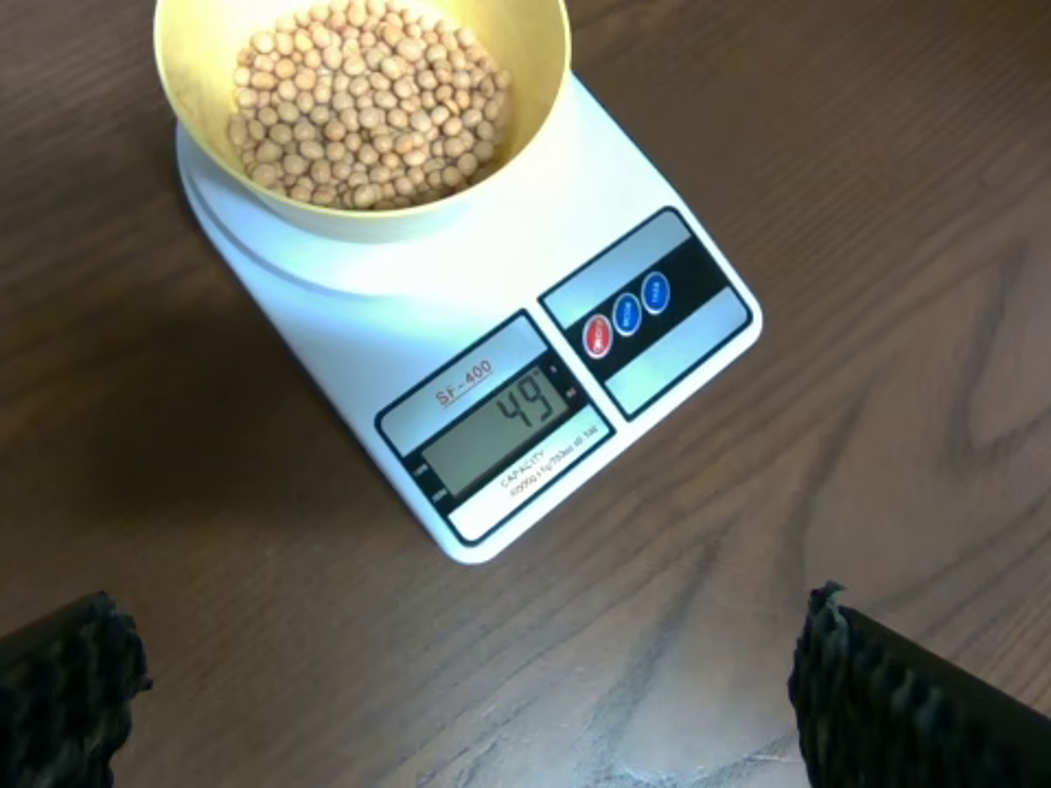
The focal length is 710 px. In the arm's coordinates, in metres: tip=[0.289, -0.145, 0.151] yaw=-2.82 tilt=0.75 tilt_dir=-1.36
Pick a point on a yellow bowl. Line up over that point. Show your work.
Yellow bowl: at (189, 64)
Going straight down, the gripper lands at: (426, 620)
Error right in the image ≈ -0.076 m
Error up in the image ≈ 0.153 m
Image right, in the arm's axes = (cos(yaw), sin(yaw)) = (cos(-2.82), sin(-2.82)) = (-0.949, -0.316)
Image up, in the arm's axes = (-sin(yaw), cos(yaw)) = (0.316, -0.949)
Move = error right × image right + error up × image up = -0.076 × (-0.949, -0.316) + 0.153 × (0.316, -0.949) = (0.120, -0.121) m
Goal = tip + move = (0.289, -0.145) + (0.120, -0.121) = (0.409, -0.266) m
Length of the move = √(0.120² + (-0.121)²) = 0.170 m
Lined up to begin with (within 0.02 m)? 0.170 ≥ 0.02, so no
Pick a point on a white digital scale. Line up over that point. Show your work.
White digital scale: at (509, 338)
Going straight down, the gripper lands at: (426, 620)
Error right in the image ≈ 0.025 m
Error up in the image ≈ 0.095 m
Image right, in the arm's axes = (cos(yaw), sin(yaw)) = (cos(-2.82), sin(-2.82)) = (-0.949, -0.316)
Image up, in the arm's axes = (-sin(yaw), cos(yaw)) = (0.316, -0.949)
Move = error right × image right + error up × image up = 0.025 × (-0.949, -0.316) + 0.095 × (0.316, -0.949) = (0.006, -0.098) m
Goal = tip + move = (0.289, -0.145) + (0.006, -0.098) = (0.295, -0.243) m
Length of the move = √(0.006² + (-0.098)²) = 0.098 m
Lined up to begin with (within 0.02 m)? 0.098 ≥ 0.02, so no
